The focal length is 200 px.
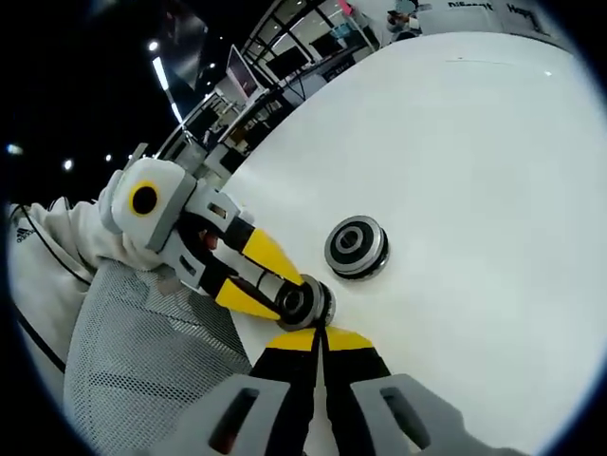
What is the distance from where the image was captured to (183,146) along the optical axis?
14.033ft

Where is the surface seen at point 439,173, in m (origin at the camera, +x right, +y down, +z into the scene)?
(0.099, -0.047, 0.129)

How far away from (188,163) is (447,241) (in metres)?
5.78

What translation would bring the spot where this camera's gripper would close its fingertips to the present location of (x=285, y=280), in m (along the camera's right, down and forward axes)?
(-0.023, -0.028, 0.013)

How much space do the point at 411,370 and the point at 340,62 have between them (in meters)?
2.40

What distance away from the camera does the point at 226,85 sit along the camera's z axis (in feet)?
12.48

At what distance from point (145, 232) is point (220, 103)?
562.7 cm

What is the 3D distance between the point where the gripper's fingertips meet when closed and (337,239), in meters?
0.06

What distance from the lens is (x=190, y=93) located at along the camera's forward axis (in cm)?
326.2

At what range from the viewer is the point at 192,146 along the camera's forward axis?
13.996 ft

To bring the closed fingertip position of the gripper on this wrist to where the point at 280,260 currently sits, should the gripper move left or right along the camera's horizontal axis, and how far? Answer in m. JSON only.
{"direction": "left", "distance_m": 0.026}

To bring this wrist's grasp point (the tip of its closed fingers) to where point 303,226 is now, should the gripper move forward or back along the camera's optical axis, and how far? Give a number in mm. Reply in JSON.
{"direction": "forward", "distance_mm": 72}

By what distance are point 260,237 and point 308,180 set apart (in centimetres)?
13.0

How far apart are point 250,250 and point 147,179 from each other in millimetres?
102

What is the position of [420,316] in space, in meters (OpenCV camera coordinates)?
(0.058, 0.045, 0.091)

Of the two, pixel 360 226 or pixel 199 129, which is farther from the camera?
pixel 199 129

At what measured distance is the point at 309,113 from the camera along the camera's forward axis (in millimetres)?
432

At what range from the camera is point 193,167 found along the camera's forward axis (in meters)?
4.47

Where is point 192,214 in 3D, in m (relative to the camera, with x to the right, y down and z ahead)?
(-0.101, -0.016, 0.147)

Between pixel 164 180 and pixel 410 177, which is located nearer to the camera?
pixel 164 180

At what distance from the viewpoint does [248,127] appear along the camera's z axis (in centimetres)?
327.2

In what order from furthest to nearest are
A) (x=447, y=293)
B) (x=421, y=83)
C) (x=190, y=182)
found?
1. (x=421, y=83)
2. (x=190, y=182)
3. (x=447, y=293)

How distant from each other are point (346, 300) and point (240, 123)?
72.5cm

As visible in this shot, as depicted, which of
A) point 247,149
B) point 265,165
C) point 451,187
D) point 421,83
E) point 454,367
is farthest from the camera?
point 247,149

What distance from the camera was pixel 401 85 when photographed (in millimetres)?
252

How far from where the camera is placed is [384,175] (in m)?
0.17

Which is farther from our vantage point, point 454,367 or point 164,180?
point 164,180
